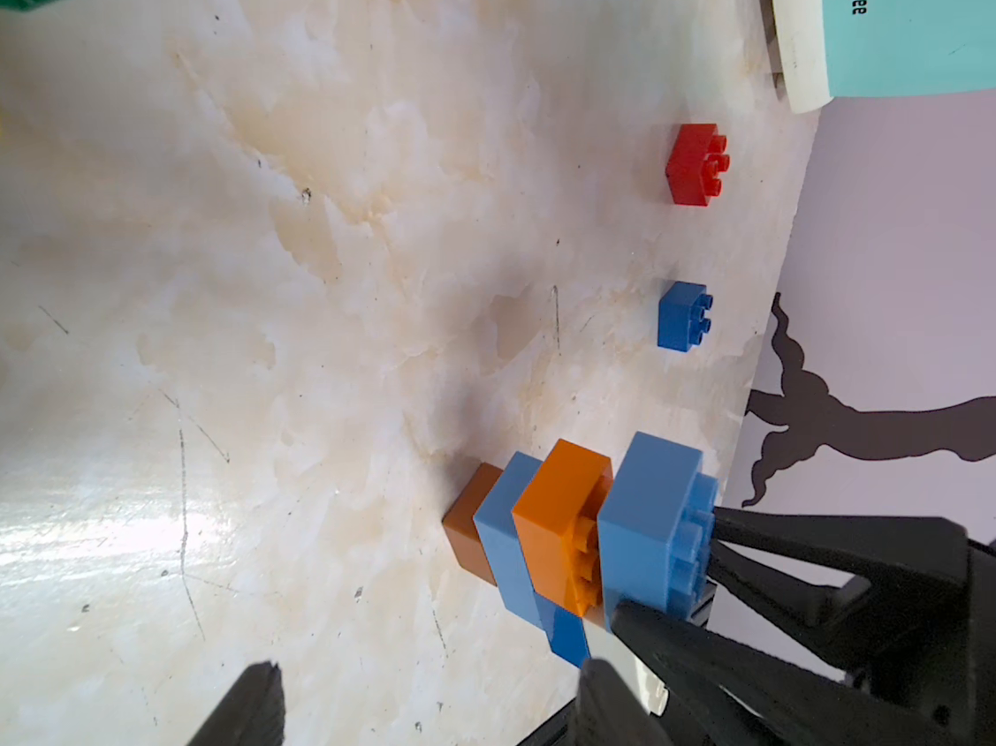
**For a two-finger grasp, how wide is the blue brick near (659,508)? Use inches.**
1.2 inches.

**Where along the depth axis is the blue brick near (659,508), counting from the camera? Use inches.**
6.2 inches.

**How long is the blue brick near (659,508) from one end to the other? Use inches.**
1.8 inches.

